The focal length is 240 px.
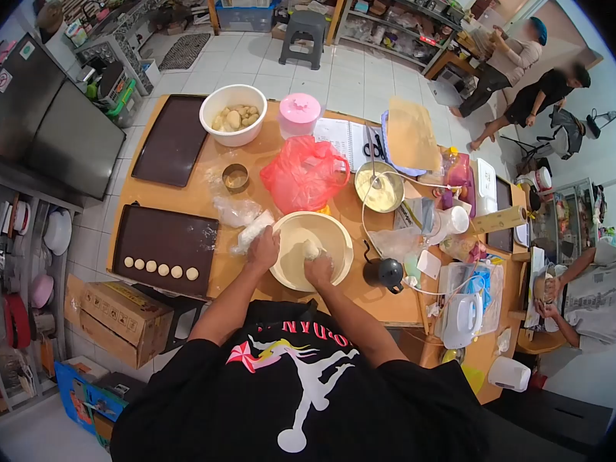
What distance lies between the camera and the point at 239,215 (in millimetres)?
682

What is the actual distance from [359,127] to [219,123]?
1.657ft

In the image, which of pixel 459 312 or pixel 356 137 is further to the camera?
pixel 356 137

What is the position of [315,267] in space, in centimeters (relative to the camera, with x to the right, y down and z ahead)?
(2.1, 9.5, 61.5)

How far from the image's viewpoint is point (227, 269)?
0.671 m

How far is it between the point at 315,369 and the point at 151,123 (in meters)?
0.913

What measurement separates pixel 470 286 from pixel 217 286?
84.1 centimetres

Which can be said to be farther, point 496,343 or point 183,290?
point 496,343

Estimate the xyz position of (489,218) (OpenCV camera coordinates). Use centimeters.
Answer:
(64.4, -5.0, 65.7)

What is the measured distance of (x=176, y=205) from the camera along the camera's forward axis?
0.681 m

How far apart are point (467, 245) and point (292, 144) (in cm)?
65.1

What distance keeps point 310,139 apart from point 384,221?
36.2cm

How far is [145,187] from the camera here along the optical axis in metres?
0.675

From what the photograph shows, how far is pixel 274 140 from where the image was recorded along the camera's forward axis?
747 mm

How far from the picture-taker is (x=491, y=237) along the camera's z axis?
875 millimetres

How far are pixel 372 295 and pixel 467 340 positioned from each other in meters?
0.381

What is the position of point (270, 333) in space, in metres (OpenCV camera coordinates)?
(-0.063, 0.173, 0.369)

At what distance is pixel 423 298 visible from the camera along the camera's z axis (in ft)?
2.386

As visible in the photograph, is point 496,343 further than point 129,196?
Yes

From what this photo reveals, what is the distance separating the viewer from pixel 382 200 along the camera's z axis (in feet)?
2.442

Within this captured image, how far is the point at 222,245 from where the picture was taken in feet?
2.223
